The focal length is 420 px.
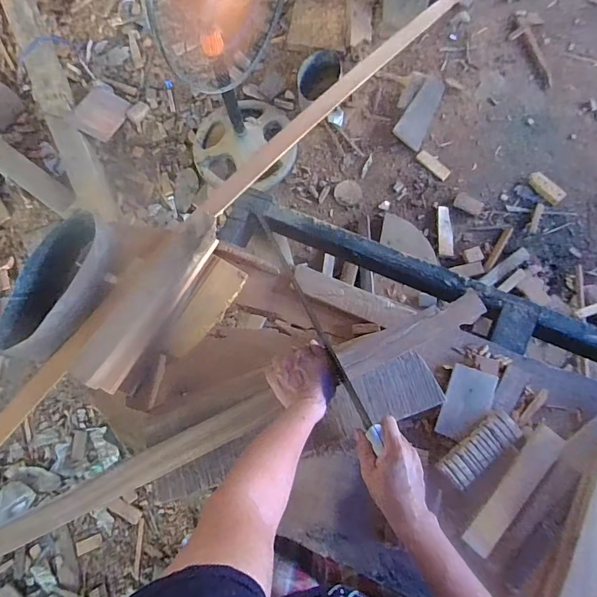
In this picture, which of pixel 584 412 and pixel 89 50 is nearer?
pixel 584 412

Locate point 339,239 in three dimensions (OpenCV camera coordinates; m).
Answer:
(0.078, -0.112, 0.794)

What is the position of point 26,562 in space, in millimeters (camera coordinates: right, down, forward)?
(-897, 869, 1373)

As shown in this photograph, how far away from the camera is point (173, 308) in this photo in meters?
0.721

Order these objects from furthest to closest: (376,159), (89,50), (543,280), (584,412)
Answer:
1. (89,50)
2. (376,159)
3. (543,280)
4. (584,412)

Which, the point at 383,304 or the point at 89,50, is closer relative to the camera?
the point at 383,304

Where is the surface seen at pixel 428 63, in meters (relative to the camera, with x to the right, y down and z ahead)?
(0.517, -0.935, 1.657)

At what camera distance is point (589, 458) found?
0.603 meters

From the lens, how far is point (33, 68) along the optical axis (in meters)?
1.700

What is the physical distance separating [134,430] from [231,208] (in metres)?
0.445

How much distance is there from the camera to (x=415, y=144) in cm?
155.5

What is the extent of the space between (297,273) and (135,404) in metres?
0.354

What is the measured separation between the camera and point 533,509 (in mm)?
614

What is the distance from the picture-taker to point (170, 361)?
0.727m

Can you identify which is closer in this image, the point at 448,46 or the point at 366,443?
the point at 366,443

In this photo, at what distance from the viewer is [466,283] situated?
75.6 centimetres

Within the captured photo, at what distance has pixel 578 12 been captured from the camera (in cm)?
168.2

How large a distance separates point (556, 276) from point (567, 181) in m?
0.380

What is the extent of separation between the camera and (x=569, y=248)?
142.5 cm

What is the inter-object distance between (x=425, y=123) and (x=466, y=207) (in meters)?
0.372

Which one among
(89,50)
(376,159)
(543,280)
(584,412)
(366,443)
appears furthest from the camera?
(89,50)

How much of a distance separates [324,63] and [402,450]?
4.956 ft

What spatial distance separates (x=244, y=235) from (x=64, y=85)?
1.378 m
